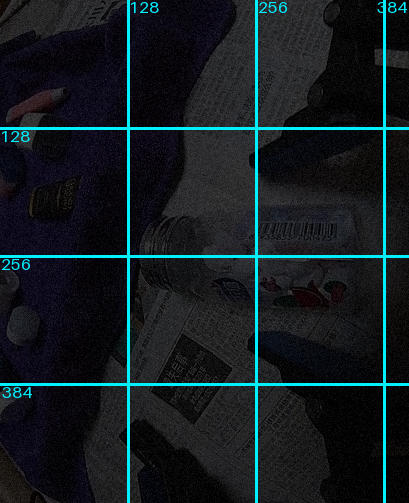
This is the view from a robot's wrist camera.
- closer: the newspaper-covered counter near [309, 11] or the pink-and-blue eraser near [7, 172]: newspaper-covered counter
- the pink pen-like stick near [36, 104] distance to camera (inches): 7
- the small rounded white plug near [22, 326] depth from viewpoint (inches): 7
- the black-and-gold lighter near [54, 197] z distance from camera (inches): 6
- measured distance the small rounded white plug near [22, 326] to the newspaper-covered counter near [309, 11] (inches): 10
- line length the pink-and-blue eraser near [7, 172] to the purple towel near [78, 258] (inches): 5
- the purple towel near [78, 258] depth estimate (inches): 5
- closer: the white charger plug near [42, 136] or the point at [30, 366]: white charger plug near [42, 136]
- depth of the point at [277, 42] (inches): 5
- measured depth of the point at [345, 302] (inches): 3
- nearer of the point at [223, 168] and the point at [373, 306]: point at [373, 306]
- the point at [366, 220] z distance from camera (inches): 4
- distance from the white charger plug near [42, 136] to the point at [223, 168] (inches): 5
